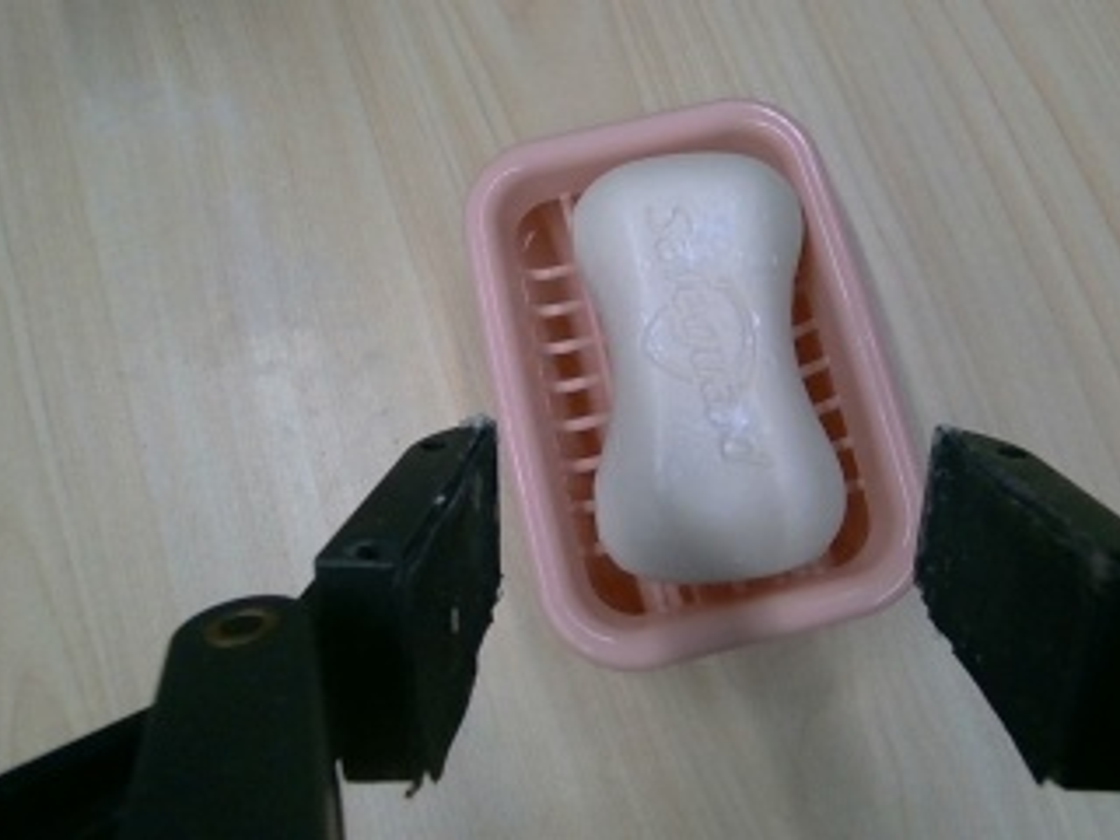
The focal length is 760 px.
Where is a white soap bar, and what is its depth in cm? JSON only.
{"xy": [715, 474], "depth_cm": 14.6}
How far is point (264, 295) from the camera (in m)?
0.205
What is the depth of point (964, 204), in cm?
20.4
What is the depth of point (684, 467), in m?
0.146
